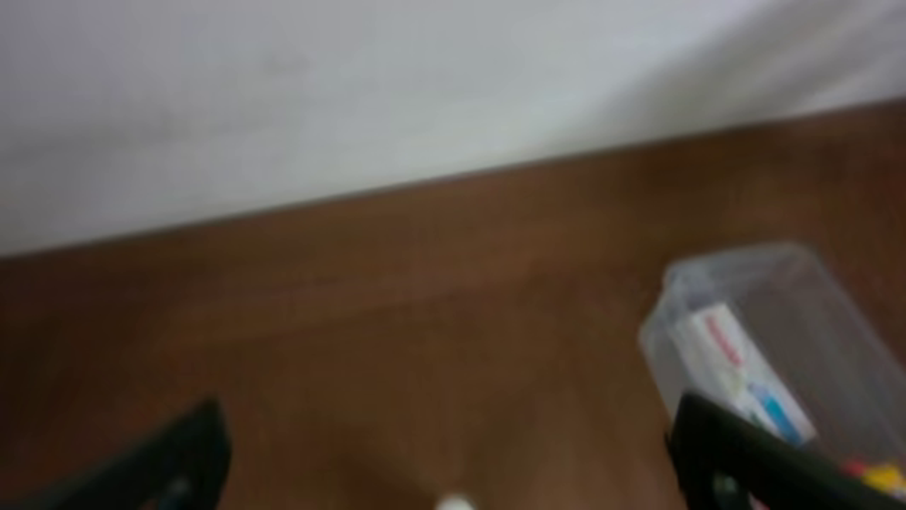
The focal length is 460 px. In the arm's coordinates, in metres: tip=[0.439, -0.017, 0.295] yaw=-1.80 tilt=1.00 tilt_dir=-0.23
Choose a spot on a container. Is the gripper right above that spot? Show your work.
Container: pixel (759, 339)
Going straight down, the gripper lands at: (451, 503)
Gap right in the picture: about 0.287 m
Gap up in the picture: about 0.136 m
Picture right, in the arm's axes = (cos(yaw), sin(yaw)) = (cos(-1.80), sin(-1.80)) = (-0.227, -0.974)
Picture up, in the arm's axes = (-sin(yaw), cos(yaw)) = (0.974, -0.227)
Move = gap right * picture right + gap up * picture up = 0.287 * (-0.227, -0.974) + 0.136 * (0.974, -0.227) = (0.067, -0.310) m
Target = tip + move = (0.439, -0.017) + (0.067, -0.310) = (0.506, -0.327) m
Distance to move = sqrt(0.067^2 + (-0.310)^2) = 0.317 m
Lined up (within 0.02 m)? 0.317 >= 0.02, so no
